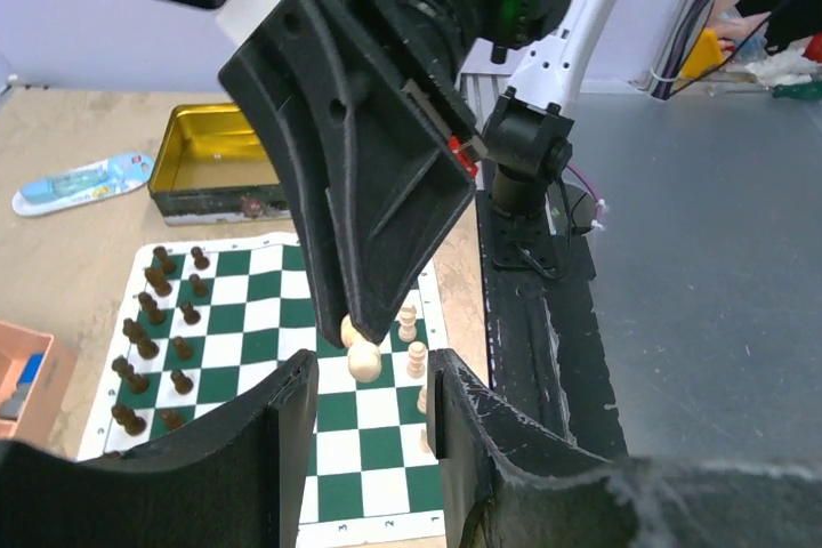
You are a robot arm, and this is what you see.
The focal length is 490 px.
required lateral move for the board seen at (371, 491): left
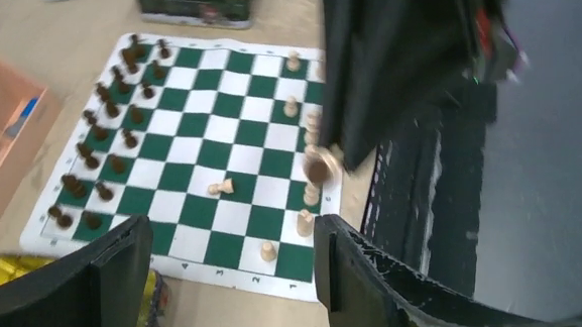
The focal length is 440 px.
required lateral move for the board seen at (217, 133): left
